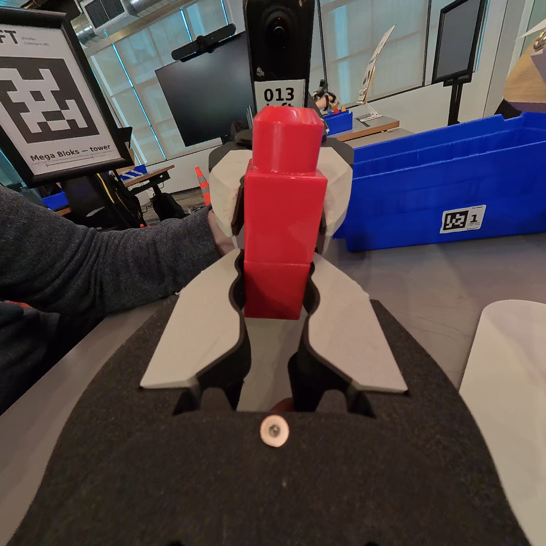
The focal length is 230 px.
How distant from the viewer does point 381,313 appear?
85 mm

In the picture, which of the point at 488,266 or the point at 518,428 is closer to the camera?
the point at 518,428

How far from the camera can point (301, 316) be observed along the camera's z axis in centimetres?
24.5

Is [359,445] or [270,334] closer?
[359,445]

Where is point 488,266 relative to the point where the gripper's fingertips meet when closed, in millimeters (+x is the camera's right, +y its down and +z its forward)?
(225, 4, 97)

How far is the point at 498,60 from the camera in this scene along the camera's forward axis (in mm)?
3321

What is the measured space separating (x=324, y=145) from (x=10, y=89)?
0.737 meters

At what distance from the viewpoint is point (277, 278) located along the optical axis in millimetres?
110

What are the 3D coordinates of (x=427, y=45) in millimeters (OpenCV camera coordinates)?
(2347, -3459, 3485)

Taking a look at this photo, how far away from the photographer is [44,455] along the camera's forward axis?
0.613 feet

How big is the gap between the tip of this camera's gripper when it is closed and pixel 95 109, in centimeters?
75.8

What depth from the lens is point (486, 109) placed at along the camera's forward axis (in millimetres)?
3668

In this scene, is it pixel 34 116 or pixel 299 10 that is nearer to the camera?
pixel 299 10

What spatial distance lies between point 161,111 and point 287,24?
235.13 inches

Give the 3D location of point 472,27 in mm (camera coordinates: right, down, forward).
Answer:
(932, -1149, 1072)

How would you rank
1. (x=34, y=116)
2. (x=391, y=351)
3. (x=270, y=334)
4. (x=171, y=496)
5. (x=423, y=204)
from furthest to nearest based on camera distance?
(x=34, y=116) > (x=423, y=204) > (x=270, y=334) > (x=391, y=351) > (x=171, y=496)

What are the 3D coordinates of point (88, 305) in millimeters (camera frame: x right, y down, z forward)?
(-253, 44, 314)

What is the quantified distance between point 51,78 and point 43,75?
0.49 inches

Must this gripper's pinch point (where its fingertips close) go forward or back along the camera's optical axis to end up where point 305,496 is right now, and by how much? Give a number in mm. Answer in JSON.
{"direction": "back", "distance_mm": 102}

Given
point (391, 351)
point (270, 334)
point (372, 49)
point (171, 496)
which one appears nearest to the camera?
point (171, 496)

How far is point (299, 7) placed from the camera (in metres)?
0.140

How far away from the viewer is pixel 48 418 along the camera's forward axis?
0.712 feet

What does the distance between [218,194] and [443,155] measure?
0.448m

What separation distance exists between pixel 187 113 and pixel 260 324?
410.9 cm

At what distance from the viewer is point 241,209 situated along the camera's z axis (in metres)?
0.110

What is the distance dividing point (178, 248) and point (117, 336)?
0.138 m

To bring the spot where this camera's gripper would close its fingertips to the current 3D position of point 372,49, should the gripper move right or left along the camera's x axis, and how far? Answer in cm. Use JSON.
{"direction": "right", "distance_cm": 156.8}
